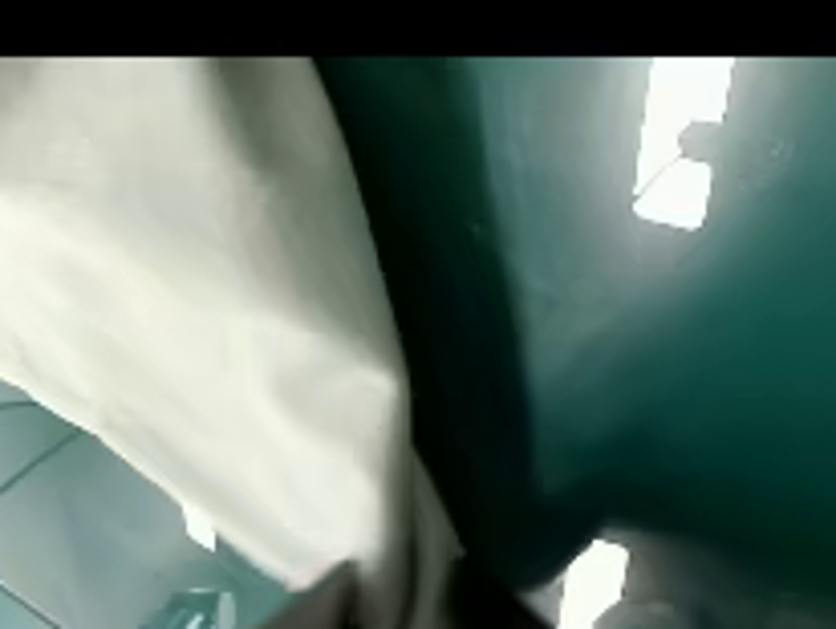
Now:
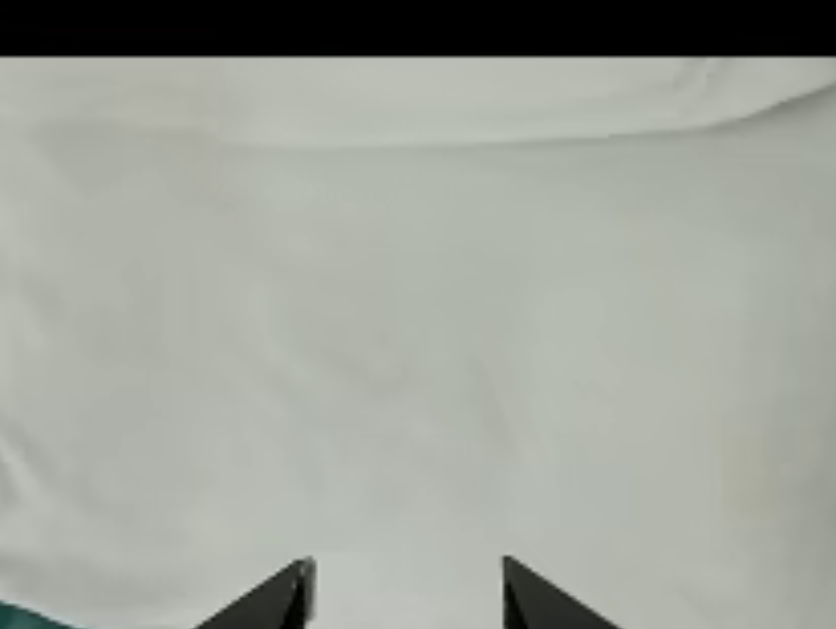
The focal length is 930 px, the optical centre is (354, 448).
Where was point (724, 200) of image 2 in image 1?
out of view
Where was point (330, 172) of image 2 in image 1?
out of view
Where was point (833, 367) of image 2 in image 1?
out of view
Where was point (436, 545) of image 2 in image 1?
out of view
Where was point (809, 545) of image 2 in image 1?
out of view
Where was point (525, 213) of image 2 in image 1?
out of view
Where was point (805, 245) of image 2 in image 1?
out of view
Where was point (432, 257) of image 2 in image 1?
out of view
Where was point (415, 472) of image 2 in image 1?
out of view
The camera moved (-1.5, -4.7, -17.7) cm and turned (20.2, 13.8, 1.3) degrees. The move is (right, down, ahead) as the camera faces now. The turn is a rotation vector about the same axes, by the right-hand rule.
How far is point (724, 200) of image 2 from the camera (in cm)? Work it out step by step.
In image 1: out of view, so can't triangulate
Estimated depth ≈ 24.3 cm
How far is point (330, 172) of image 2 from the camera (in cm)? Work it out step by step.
In image 1: out of view, so can't triangulate
Estimated depth ≈ 28.4 cm
